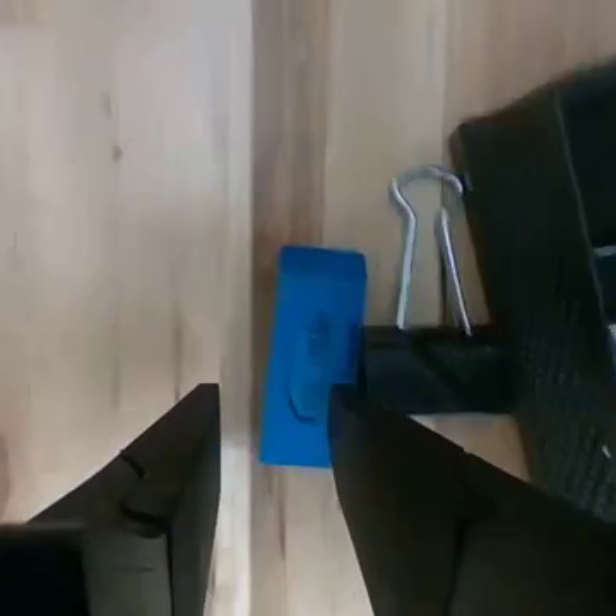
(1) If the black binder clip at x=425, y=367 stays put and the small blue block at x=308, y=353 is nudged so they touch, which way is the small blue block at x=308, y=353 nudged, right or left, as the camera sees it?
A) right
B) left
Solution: A) right
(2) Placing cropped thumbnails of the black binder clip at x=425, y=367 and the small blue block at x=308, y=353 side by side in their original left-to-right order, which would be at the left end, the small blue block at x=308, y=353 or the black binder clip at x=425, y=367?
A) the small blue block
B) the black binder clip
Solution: A) the small blue block
